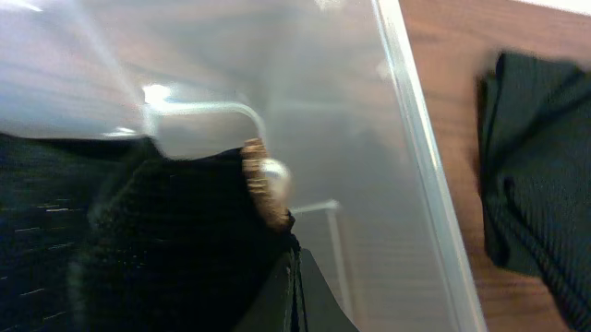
From the fingertips, the distance to the plain black garment at (534, 136) comes to 242 millimetres.
